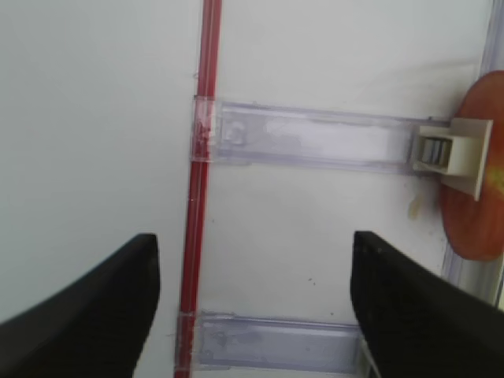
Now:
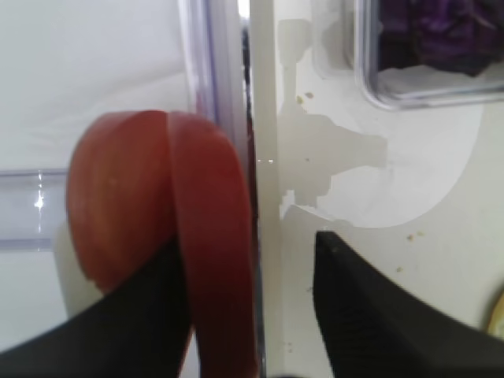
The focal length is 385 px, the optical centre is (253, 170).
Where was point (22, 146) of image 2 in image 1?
[359, 98]
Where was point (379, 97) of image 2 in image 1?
out of view
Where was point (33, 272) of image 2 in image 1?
[334, 188]
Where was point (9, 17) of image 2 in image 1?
[380, 16]
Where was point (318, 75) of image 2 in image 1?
out of view
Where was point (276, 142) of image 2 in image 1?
out of view
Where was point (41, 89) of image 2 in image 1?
[384, 63]
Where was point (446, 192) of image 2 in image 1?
out of view
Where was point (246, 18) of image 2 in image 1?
out of view
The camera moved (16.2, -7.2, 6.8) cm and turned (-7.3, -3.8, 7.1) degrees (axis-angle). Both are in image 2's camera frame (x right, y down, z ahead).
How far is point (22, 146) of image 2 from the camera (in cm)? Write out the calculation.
Same point in image 1: (359, 98)
Lens distortion: small
With the camera's turn undone = (359, 98) rotated by (7.3, 3.8, -7.1) degrees = (378, 29)
Shift in x = 378 − 22 = 356 px
Pixels from centre = 378 − 253 = 125 px
Depth = (focal length × move right − pixels from centre × move ahead) ÷ shift = (385 × 16.2 − 125 × 6.8) ÷ 356 = (6237 − 850) ÷ 356 = 5387 ÷ 356 = 15.1 cm
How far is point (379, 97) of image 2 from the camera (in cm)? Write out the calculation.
Same point in image 1: out of view, so can't triangulate
Estimated depth ≈ 9.4 cm
